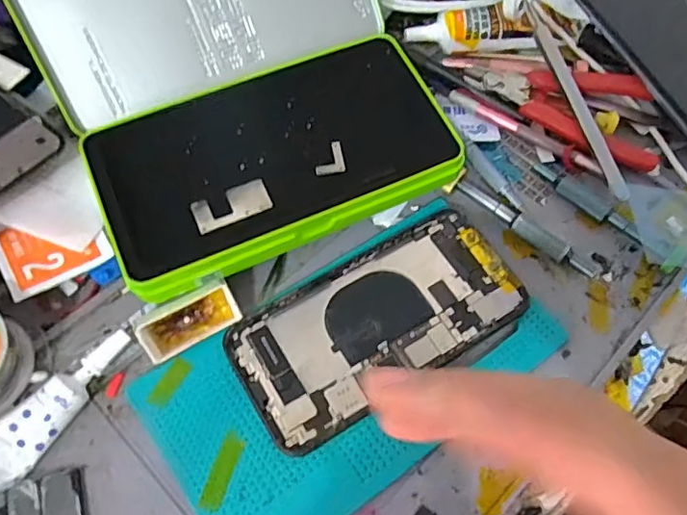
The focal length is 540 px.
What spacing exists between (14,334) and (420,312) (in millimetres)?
204

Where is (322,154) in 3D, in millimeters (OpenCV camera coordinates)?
(-11, -57, 309)

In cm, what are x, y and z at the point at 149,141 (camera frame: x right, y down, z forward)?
(-10.6, -6.3, 31.2)

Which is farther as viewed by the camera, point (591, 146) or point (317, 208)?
point (591, 146)

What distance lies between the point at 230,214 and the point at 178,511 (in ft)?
0.477

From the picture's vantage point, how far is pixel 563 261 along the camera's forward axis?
0.983 ft

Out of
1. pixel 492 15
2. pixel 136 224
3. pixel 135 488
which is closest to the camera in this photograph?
pixel 135 488

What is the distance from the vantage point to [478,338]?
27.6 centimetres

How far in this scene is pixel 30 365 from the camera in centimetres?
28.1

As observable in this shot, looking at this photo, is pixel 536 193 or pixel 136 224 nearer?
pixel 136 224

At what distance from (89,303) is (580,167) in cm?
29.3

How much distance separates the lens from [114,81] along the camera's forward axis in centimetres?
31.9

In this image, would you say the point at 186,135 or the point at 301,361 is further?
the point at 186,135

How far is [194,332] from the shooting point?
0.283 m

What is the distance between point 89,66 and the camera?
1.028 feet

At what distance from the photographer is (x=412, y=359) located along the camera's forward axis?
27.1 centimetres

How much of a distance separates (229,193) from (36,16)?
0.434ft

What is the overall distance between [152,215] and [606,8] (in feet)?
1.153

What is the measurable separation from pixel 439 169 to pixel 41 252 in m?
0.211

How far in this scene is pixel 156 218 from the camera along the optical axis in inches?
11.39

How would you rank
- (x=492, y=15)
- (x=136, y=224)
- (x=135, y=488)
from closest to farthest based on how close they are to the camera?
(x=135, y=488)
(x=136, y=224)
(x=492, y=15)

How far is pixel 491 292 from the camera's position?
287 millimetres

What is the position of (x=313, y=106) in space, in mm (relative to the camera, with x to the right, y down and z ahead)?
(-17, -87, 322)
